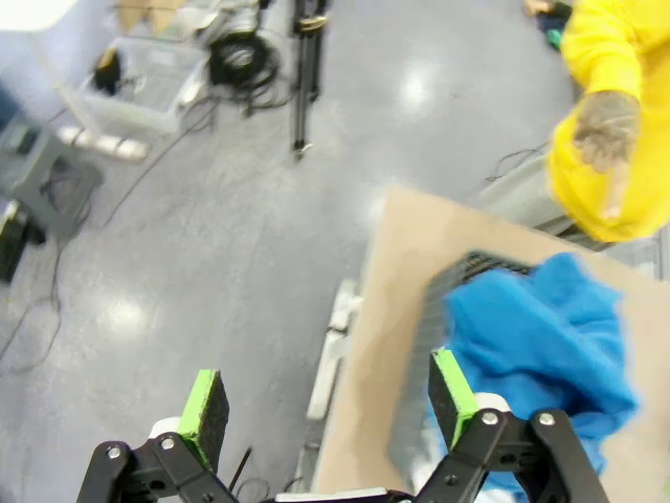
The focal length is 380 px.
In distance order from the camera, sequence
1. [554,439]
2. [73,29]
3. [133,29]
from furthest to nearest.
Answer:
1. [73,29]
2. [133,29]
3. [554,439]

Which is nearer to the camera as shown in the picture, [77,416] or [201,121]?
[77,416]

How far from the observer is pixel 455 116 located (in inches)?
66.40

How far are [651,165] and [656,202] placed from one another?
0.352 feet

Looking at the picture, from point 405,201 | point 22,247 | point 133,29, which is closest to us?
point 405,201

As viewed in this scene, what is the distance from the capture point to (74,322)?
1248mm

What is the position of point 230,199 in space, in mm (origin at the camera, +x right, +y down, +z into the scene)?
(-406, -214, 1449)

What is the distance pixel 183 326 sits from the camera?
1.316 metres

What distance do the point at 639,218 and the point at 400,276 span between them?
59.8cm

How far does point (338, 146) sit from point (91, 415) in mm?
1504

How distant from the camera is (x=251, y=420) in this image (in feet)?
4.162

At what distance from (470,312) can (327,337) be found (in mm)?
993

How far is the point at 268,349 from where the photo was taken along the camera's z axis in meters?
1.340

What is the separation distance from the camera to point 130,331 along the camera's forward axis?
1.279 m

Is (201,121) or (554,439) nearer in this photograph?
(554,439)

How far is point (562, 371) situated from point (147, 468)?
1.207 ft

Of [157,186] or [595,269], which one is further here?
[157,186]

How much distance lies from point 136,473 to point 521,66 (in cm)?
242.7

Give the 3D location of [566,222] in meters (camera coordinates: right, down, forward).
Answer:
(0.575, -0.077, 0.813)

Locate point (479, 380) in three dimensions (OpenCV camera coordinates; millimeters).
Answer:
(163, 141, 386)

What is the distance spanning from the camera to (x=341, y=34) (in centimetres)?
171.7

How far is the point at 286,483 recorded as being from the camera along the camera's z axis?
1227mm

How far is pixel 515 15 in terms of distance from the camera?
1995 millimetres
